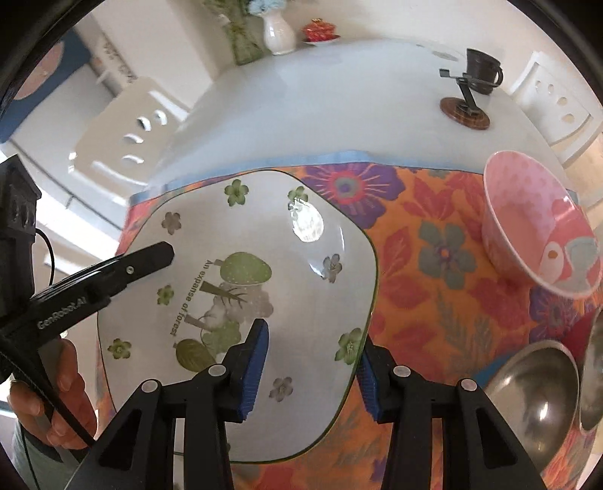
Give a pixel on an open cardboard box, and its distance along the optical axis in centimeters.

can't see any open cardboard box

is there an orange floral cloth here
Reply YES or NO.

YES

